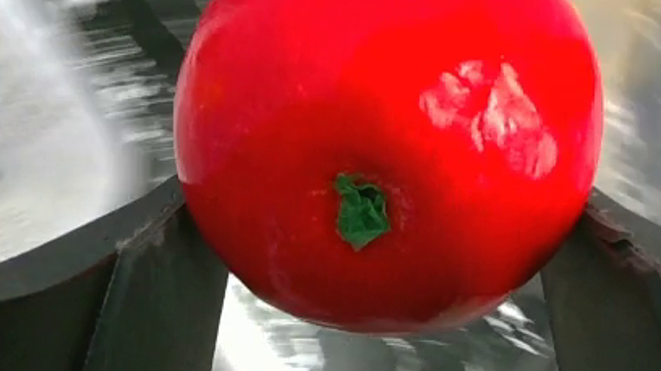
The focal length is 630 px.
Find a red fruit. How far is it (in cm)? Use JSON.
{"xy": [388, 109], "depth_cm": 8.7}
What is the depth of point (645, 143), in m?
0.55
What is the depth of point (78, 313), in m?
0.07
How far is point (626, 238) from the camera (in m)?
0.09
